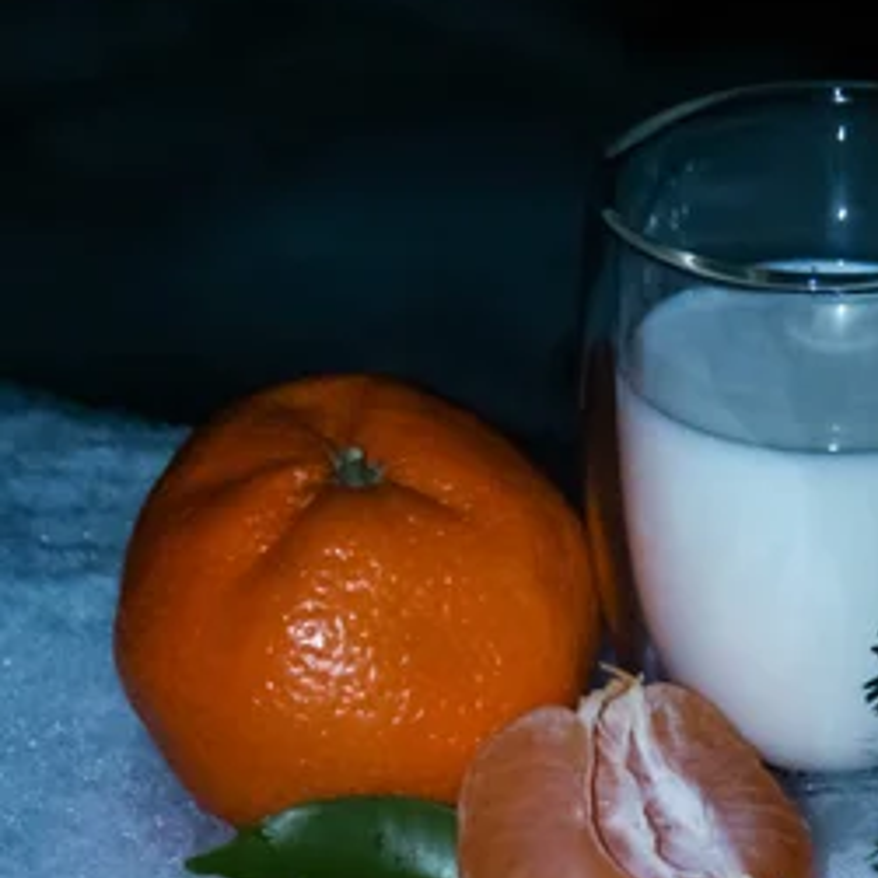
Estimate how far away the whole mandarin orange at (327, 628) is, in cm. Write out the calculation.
Endpoints: (117, 601), (597, 601)
Actual size ≈ 11.1 cm
Size in pixels = 597 - 117 = 480 px
Focal length ≈ 2760 px
Depth = focal length * actual size / size in pixels = 2760 * 11.1 / 480 = 63.8 cm
